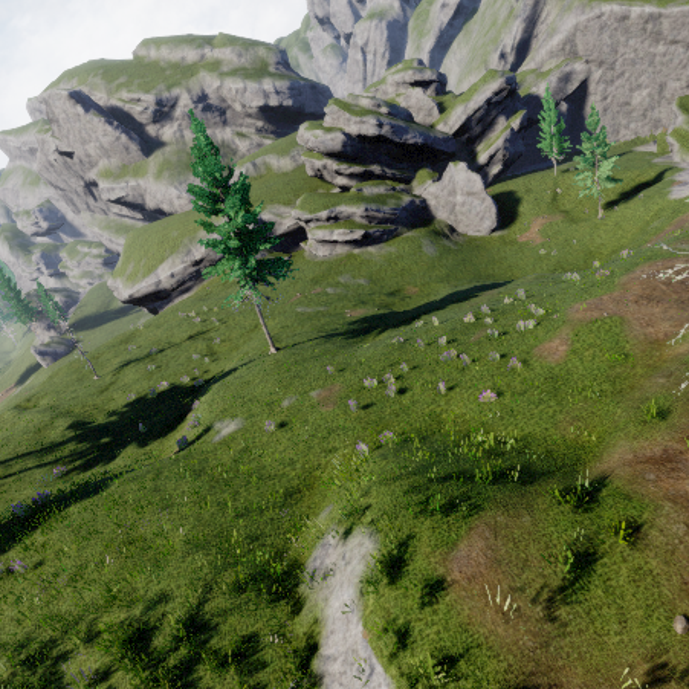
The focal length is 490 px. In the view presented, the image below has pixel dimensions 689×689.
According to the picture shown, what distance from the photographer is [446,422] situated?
66.5 feet

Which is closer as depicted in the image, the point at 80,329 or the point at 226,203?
the point at 226,203

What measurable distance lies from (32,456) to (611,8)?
78.2 meters

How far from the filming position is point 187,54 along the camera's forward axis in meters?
78.0

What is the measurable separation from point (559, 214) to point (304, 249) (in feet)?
100

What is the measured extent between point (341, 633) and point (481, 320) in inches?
819

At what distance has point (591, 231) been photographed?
47205mm

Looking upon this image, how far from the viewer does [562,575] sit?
10.9 metres

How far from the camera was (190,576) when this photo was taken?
16531mm

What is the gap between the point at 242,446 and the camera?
23471 mm

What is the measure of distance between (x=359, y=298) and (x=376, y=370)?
18.3 metres

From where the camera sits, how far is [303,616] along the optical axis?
45.8 ft

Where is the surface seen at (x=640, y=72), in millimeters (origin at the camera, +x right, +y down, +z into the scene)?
(38749, -35528, 59444)

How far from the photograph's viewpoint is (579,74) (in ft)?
211

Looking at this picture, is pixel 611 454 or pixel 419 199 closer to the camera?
pixel 611 454

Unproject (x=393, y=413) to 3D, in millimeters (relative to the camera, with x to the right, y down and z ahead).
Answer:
(2299, 3058, 22021)

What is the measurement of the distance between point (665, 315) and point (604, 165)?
104 feet

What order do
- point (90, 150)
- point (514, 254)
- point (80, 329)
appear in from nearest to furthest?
point (514, 254) < point (90, 150) < point (80, 329)

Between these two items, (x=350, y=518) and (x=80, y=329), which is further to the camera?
(x=80, y=329)

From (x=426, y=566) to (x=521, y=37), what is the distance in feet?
278

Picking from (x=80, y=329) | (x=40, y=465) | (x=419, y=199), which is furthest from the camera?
(x=80, y=329)

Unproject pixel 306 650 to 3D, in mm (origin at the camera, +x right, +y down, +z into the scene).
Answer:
(-923, 7944, 13151)

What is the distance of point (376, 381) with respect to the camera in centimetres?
2489
